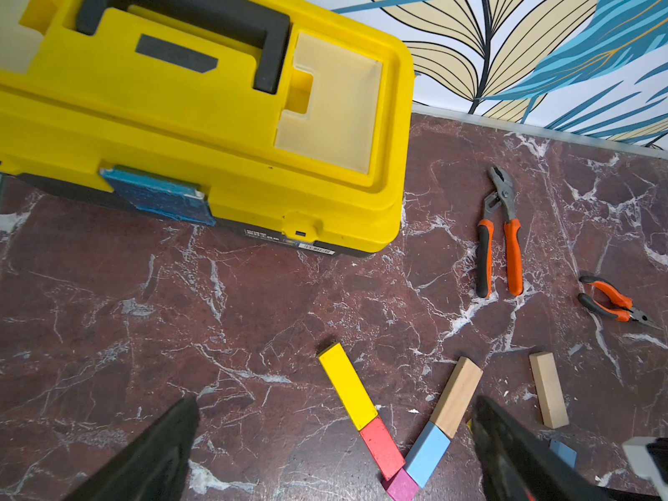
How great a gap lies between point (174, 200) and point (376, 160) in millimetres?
148

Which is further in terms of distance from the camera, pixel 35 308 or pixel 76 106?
pixel 35 308

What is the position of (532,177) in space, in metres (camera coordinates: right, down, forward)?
(0.342, -0.118, 0.483)

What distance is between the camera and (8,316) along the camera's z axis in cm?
27.9

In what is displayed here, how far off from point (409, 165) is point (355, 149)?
0.819 ft

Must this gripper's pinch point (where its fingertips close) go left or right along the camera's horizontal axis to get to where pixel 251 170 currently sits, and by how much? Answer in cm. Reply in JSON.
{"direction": "left", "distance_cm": 5.3}

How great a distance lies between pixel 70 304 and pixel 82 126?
221 mm

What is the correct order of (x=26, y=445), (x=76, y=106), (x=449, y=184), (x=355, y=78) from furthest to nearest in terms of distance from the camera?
(x=449, y=184)
(x=26, y=445)
(x=355, y=78)
(x=76, y=106)

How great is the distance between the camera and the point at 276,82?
0.20 metres

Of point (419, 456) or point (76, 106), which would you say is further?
point (419, 456)

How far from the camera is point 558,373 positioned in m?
0.42

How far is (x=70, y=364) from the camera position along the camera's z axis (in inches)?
11.15

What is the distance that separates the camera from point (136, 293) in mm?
309

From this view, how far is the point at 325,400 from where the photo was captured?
0.33 m

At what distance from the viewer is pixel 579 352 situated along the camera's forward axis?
437 mm

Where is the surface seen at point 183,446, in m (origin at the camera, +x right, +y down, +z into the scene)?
(-0.046, 0.056, 0.086)

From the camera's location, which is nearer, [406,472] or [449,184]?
[406,472]

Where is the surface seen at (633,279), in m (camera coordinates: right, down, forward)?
(0.528, 0.047, 0.494)

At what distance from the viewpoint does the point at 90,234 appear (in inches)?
12.18

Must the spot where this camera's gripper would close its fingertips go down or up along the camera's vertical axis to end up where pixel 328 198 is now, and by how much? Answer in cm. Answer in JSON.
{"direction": "up", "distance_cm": 8.3}

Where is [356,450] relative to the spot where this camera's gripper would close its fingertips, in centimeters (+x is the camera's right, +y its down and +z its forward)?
(2.7, 17.1, 23.6)

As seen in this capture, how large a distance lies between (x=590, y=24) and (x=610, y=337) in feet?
1.42

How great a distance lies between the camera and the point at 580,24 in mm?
356

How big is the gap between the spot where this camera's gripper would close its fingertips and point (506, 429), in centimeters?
5.1

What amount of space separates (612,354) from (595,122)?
0.39 m

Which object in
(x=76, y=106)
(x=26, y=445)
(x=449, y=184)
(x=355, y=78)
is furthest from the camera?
(x=449, y=184)

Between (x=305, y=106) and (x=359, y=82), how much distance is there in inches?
1.81
